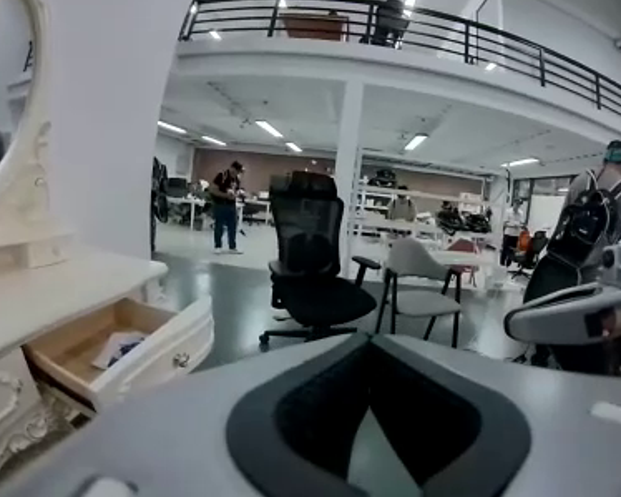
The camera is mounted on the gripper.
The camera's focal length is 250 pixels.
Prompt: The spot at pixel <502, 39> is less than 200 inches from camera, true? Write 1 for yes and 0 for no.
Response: 1

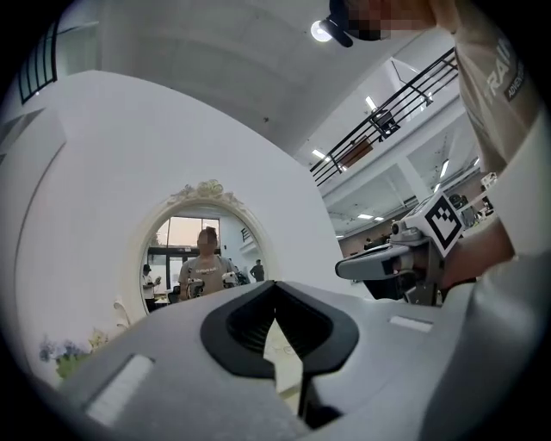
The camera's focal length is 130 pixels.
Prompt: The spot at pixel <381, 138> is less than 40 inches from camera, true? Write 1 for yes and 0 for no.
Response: 0

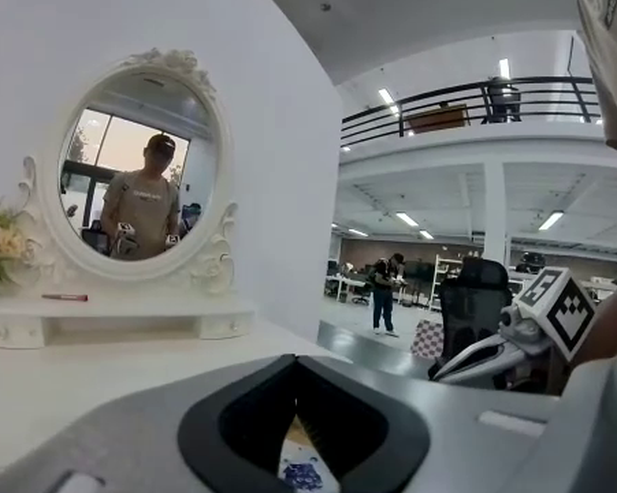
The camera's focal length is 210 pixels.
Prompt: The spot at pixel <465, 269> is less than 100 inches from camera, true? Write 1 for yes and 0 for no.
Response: 1

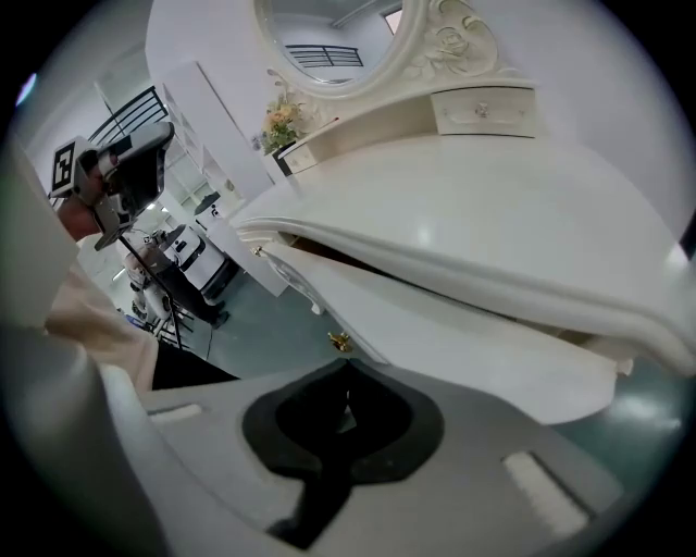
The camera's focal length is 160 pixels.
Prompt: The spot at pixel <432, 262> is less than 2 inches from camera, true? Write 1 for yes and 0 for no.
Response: 0

